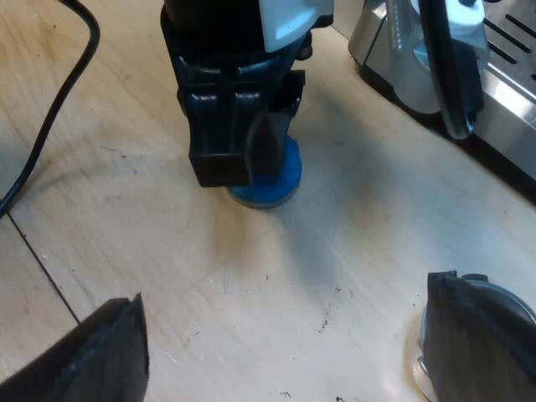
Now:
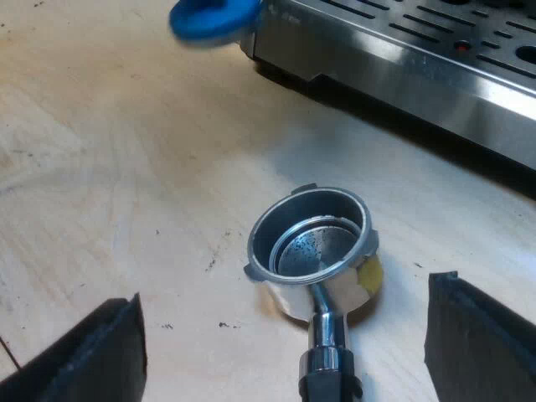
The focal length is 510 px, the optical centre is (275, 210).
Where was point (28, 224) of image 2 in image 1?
[133, 248]
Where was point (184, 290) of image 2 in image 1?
[299, 353]
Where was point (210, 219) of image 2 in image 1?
[319, 269]
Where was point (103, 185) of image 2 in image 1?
[206, 209]
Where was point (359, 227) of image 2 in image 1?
hidden
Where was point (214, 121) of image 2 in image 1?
[316, 139]
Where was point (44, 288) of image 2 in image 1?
[160, 332]
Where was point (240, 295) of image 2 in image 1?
[355, 366]
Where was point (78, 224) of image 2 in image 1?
[185, 256]
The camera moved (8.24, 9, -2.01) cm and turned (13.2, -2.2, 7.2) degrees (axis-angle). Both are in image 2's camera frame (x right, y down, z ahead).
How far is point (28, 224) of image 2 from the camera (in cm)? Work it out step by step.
Same point in image 1: (133, 248)
Lens distortion: small
Corrected for the turn = (133, 248) rotated by (-13.2, 2.2, -7.2) degrees = (161, 387)
Disparity in y = 387 - 224 = 163 px
Pixels from centre = 387 - 210 = 177 px
Depth = (focal length * move down - pixels from centre * move ahead) / disparity = (510 * 9 - 177 * (-2.01)) / 163 = (4590 - (-355.77)) / 163 = 4945.77 / 163 = 30.3 cm
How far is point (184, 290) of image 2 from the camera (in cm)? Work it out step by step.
Same point in image 1: (299, 353)
Lens distortion: small
Corrected for the turn = (299, 353) rotated by (-13.2, 2.2, -7.2) degrees = (350, 485)
Disparity in y = 485 - 290 = 195 px
Pixels from centre = 485 - 210 = 275 px
Depth = (focal length * move down - pixels from centre * move ahead) / disparity = (510 * 9 - 275 * (-2.01)) / 195 = (4590 - (-552.75)) / 195 = 5142.75 / 195 = 26.4 cm
